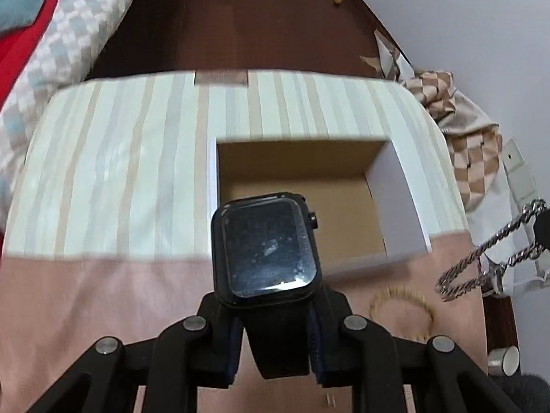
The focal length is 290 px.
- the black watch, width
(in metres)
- 0.034 m.
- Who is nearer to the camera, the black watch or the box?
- The black watch.
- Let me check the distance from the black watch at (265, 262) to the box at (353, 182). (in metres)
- 0.248 m.
